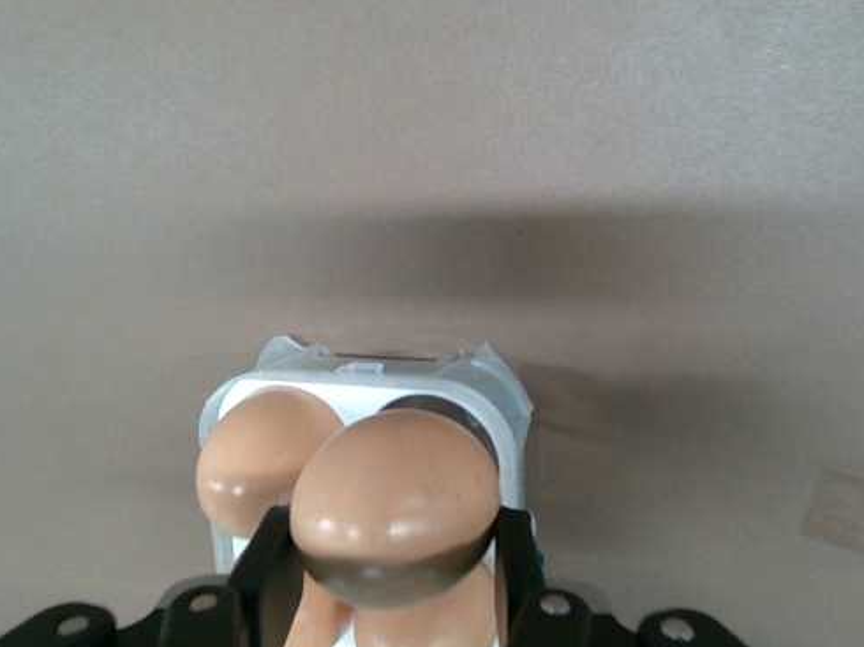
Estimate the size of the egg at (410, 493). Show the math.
True size ~ 4.3 cm
Edges: (321, 582), (470, 434)
Size in pixels = sqrt((470 - 321)**2 + (582 - 434)**2) = 210 px
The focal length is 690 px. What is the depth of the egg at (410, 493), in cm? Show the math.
Distance from the camera = focal length * true size / size in pixels = 690 * 4.3 / 210 = 14.1 cm
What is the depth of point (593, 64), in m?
0.197
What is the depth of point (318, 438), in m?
0.204
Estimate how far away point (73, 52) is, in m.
0.246
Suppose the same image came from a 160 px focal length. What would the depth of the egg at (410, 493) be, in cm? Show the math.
Distance from the camera = focal length * true size / size in pixels = 160 * 4.3 / 210 = 3.3 cm
